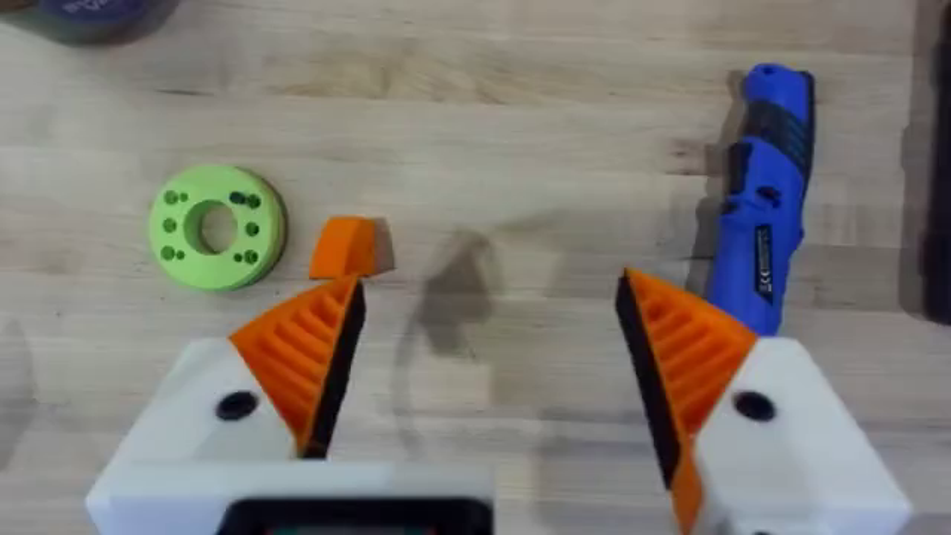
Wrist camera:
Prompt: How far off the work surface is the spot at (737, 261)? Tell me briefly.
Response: Its height is 1.5 inches.

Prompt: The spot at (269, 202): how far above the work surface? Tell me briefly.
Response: Its height is 0.7 inches.

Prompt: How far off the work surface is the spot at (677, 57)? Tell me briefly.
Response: Its height is 0.0 inches.

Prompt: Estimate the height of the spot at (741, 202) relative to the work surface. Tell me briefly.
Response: Its height is 1.4 inches.

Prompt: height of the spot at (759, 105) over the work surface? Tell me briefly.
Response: Its height is 1.1 inches.

